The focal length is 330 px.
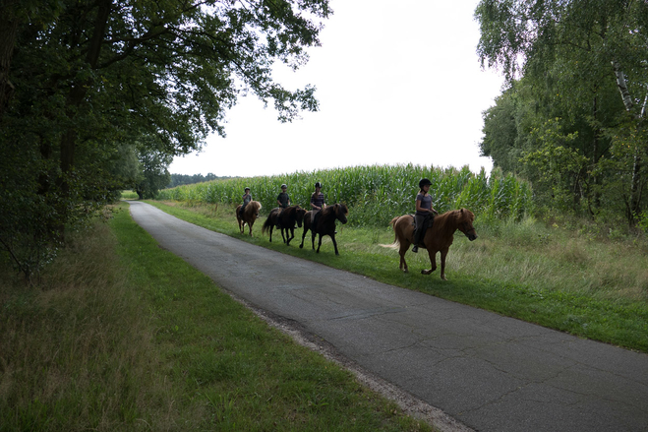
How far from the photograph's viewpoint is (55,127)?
627cm

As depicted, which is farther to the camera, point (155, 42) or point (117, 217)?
point (117, 217)

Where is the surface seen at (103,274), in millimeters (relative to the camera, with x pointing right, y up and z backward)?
(-4486, -1182, -6703)

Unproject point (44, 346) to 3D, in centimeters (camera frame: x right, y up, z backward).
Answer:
(-297, -139, -350)

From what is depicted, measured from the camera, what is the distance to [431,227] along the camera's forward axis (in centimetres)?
805

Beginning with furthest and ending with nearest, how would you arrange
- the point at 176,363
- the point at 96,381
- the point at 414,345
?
1. the point at 414,345
2. the point at 176,363
3. the point at 96,381

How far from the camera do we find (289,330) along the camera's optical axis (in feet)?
16.5

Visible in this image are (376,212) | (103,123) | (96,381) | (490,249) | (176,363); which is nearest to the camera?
(96,381)

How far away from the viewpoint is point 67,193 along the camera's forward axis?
696 cm

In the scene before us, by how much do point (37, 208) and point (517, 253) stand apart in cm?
1185

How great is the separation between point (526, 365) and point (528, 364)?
47mm

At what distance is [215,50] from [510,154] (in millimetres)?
26790

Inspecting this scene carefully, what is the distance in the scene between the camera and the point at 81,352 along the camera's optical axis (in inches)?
138

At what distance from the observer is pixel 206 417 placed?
9.09 ft

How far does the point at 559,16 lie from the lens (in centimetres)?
1270

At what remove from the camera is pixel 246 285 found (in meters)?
7.45

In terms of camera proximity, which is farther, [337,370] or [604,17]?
[604,17]

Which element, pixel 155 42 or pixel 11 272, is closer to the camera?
pixel 11 272

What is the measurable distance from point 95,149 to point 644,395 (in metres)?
16.1

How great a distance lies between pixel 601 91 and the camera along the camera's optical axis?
51.3 feet

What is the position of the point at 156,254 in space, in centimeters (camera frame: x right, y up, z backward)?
(-524, -120, -1032)

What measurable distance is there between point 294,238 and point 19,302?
10739 mm

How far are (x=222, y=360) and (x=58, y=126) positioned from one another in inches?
229
